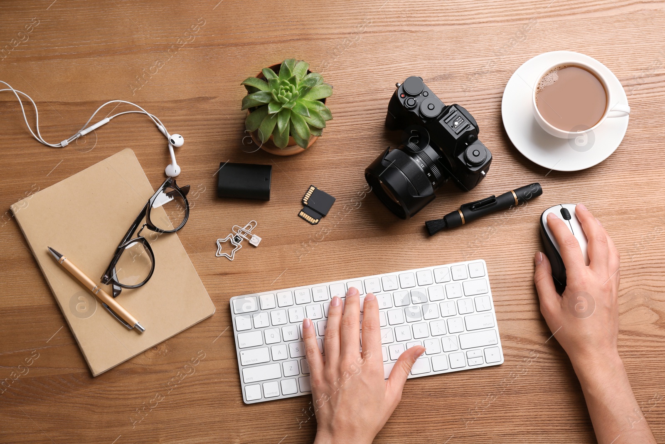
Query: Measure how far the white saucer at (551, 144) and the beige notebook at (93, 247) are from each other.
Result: roughly 498 mm
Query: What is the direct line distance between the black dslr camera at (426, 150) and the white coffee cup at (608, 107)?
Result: I get 192 mm.
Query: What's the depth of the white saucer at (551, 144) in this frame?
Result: It's about 558 mm away.
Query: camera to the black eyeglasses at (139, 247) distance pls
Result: Estimated at 548 mm.
